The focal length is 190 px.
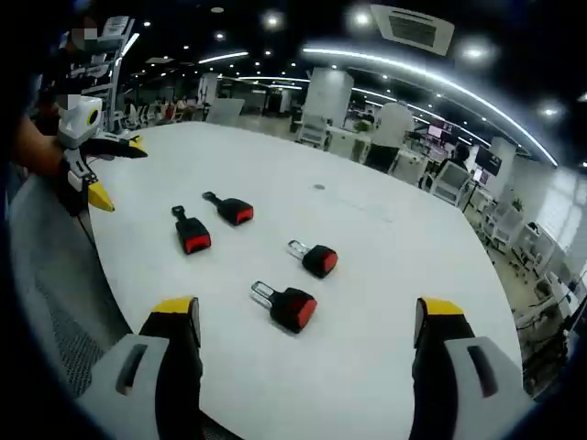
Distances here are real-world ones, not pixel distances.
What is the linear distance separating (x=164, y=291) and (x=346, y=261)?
0.813ft

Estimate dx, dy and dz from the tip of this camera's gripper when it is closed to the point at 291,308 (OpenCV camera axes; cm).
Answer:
(-1.2, 2.4, 4.8)

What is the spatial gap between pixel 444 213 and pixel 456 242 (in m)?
0.138

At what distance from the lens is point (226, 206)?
0.276m

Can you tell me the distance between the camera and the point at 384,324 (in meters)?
0.209

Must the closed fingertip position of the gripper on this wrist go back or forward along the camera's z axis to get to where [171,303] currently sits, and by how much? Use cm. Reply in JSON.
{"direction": "back", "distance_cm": 4.9}

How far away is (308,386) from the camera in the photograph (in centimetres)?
14.1

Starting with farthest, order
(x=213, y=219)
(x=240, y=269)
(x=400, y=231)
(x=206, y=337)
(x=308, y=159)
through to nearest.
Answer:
(x=308, y=159) → (x=400, y=231) → (x=213, y=219) → (x=240, y=269) → (x=206, y=337)

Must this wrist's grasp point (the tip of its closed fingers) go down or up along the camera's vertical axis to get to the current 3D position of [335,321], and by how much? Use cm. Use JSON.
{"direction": "down", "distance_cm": 5.7}

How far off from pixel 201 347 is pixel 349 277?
20.7cm

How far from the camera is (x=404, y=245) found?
1.087 feet

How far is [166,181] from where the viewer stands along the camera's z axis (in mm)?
317

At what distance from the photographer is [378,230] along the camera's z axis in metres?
0.343

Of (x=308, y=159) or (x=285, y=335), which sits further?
(x=308, y=159)

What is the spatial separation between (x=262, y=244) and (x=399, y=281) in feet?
0.710

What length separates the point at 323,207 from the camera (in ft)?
1.163

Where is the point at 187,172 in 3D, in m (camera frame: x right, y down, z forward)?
(-0.236, -0.098, 0.353)

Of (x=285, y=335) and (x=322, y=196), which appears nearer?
(x=285, y=335)

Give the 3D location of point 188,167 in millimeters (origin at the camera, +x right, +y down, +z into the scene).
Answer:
(-246, -116, 370)

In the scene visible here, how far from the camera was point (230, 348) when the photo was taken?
0.510ft

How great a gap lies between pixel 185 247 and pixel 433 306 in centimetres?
25.7

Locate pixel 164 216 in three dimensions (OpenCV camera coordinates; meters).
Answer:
(-0.213, -0.004, 0.254)

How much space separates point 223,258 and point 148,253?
0.370 ft

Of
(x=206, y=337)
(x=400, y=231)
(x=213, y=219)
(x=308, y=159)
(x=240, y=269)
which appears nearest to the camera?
(x=206, y=337)

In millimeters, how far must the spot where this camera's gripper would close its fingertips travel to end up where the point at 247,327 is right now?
95

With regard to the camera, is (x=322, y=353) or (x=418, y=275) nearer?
(x=322, y=353)

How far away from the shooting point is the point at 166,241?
0.740ft
